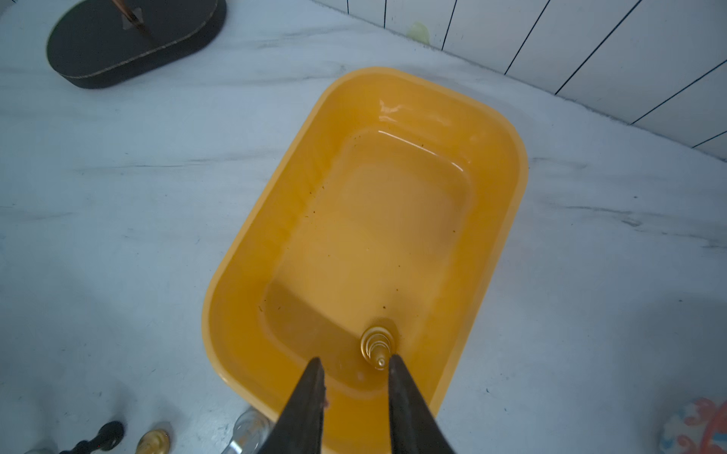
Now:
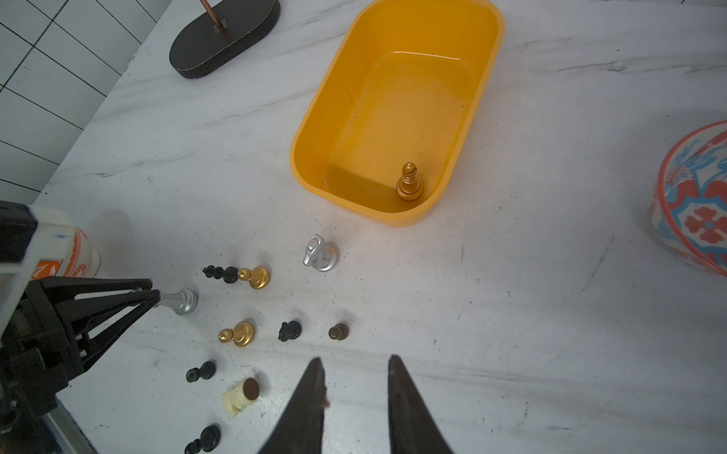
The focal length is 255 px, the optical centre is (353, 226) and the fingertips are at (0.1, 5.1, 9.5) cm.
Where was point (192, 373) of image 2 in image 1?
out of view
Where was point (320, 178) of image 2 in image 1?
[255, 303]
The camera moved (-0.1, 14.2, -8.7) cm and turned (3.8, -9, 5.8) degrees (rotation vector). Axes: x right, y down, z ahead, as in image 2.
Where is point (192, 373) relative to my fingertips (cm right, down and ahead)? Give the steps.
Match in image 1: out of view, so can't triangulate
Depth ≈ 27.0 cm
Right of the camera ≈ -17.0 cm
Down from the camera ≈ 14.5 cm
Offset = (right, down, depth) − fingertips = (-17.0, 14.5, 27.0) − (0.1, 5.1, 9.5) = (-17.1, 9.4, 17.5) cm
Between the fingers? no
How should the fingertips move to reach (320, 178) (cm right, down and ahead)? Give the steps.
Match in image 1: (255, 303)
Lens distortion: small
Corrected for the turn = (255, 303) rotated by (-3.8, 9, -5.8) degrees = (306, 325)
Parallax in y = 325 − 178 = 147 px
Pixels from centre = 325 − 226 = 99 px
Depth = (focal length × move down − pixels from centre × move ahead) / parallax = (255 × 14.2 − 99 × (-8.7)) / 147 = (3621 − (-861.3)) / 147 = 4482.3 / 147 = 30.5 cm
Right of the camera ≈ -4.0 cm
Down from the camera ≈ -5.4 cm
Offset = (right, down, depth) − fingertips = (-4.0, -5.4, 30.5) − (0.1, 5.1, 9.5) = (-4.1, -10.5, 21.0) cm
Between the fingers? no
